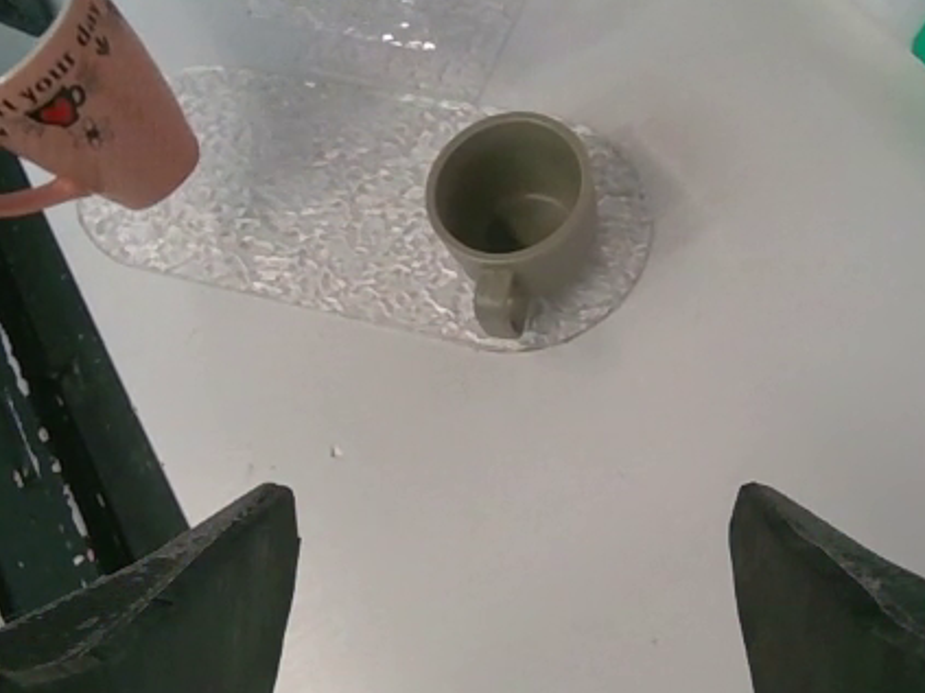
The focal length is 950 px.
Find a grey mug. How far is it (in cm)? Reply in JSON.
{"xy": [512, 200], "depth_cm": 41.0}
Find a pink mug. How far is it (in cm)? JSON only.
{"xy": [62, 99], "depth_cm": 33.5}
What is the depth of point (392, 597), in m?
0.38
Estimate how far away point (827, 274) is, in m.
0.39
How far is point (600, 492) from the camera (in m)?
0.38
